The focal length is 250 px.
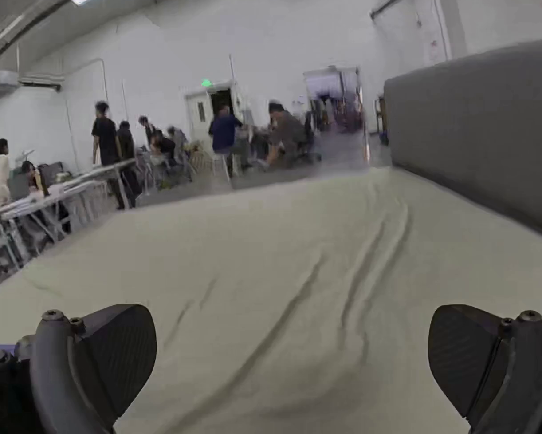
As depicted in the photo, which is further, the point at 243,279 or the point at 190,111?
the point at 190,111

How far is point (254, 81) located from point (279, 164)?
3371 mm

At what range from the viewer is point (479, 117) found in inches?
22.67

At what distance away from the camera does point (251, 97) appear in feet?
21.25

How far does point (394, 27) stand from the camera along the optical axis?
554.8 cm

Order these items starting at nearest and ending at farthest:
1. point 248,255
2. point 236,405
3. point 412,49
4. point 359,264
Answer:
1. point 236,405
2. point 359,264
3. point 248,255
4. point 412,49

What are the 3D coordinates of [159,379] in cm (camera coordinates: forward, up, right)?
(35.4, -28.2, -19.3)

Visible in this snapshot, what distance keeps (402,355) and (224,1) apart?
8246 mm

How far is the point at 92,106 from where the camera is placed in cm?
629.4

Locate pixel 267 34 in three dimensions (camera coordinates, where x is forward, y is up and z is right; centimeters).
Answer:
(581.1, 505.4, -19.7)

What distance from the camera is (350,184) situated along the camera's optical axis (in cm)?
120.4

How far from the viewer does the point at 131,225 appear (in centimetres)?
121.4

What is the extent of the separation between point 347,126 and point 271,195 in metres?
6.51

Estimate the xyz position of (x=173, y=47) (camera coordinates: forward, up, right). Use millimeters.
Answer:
(5842, 4761, -2960)

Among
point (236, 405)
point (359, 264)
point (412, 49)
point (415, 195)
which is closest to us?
point (236, 405)

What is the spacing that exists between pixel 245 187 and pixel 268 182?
35.4cm

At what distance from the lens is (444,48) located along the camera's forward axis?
4.91m

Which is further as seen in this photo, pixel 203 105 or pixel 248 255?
pixel 203 105

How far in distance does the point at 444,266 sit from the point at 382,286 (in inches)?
6.34

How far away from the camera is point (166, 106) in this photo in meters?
6.47

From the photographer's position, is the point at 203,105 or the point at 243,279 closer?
the point at 243,279

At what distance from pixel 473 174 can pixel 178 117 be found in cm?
733.5

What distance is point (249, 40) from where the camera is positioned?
5.87 meters
